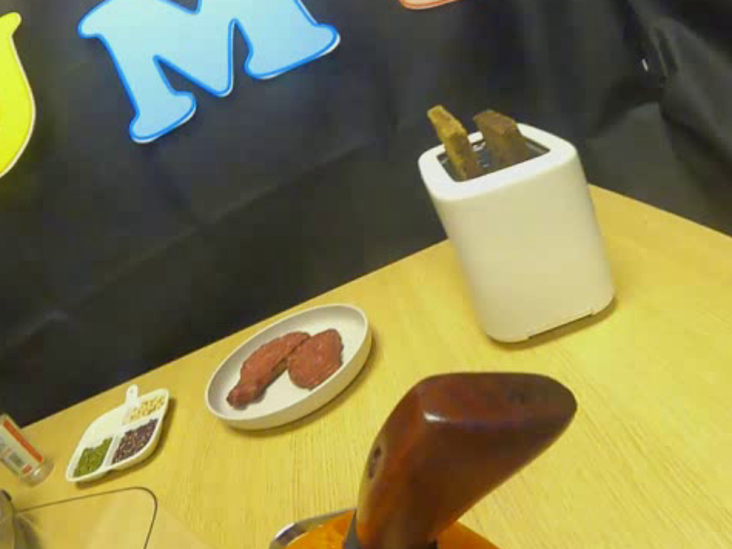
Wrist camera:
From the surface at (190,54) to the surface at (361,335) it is 23.8 inches.
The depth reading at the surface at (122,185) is 30.2 inches.
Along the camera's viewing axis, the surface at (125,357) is 33.9 inches out.
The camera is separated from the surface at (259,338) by 24.0 inches.
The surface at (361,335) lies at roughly 20.9 inches from the camera.
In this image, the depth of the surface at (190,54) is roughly 28.0 inches.
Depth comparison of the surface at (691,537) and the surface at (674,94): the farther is the surface at (674,94).
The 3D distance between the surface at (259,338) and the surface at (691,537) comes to 21.0 inches.
